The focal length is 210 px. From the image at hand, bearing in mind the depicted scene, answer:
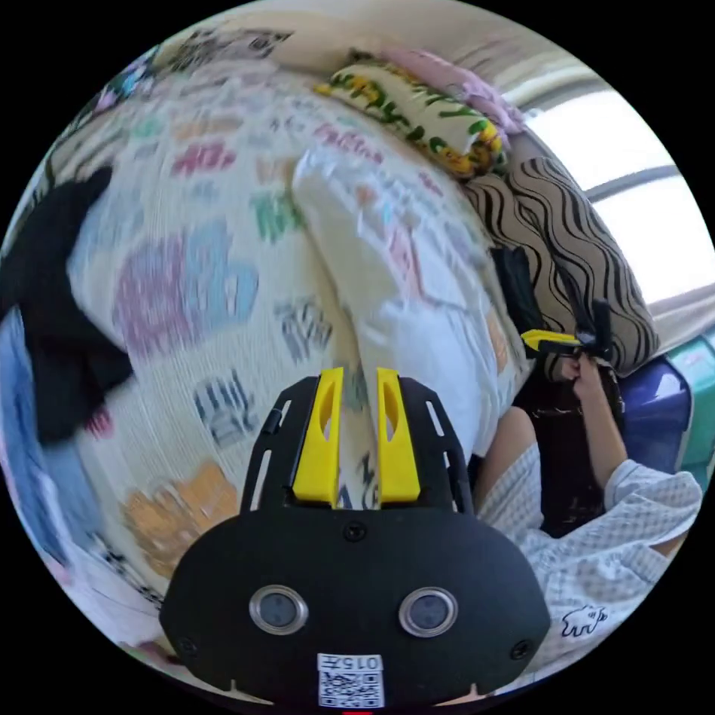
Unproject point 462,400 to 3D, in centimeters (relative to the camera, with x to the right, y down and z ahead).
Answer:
(21.0, 8.4, 38.7)

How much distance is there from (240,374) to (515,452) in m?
0.66

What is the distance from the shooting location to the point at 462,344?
0.42m

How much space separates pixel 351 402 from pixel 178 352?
0.726 ft

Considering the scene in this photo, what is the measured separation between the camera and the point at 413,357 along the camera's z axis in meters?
0.34

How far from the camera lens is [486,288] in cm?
56.9

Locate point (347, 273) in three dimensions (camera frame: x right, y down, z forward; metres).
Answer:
(-0.015, -0.129, 0.311)

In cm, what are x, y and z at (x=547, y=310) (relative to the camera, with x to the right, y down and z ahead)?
(85.0, -22.4, 71.1)

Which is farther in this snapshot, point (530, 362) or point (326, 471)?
point (530, 362)

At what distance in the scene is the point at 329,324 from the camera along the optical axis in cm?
28.5

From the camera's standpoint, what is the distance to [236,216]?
0.25 m

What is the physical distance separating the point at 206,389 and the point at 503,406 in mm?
669

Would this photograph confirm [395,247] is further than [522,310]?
No

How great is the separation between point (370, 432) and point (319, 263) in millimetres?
255

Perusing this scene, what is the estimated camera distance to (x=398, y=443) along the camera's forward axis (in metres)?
0.08

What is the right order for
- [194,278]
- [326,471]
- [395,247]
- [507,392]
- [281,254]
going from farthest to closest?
[507,392], [395,247], [281,254], [194,278], [326,471]

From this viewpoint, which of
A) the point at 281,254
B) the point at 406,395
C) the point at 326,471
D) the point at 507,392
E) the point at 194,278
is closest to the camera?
the point at 326,471

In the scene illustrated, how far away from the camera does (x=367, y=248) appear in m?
0.30

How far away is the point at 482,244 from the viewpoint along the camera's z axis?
695mm

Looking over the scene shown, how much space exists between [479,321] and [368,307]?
0.33 m

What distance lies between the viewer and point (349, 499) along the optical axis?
24.6cm

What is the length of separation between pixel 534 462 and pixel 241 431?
67.8 centimetres

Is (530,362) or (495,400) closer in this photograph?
(495,400)
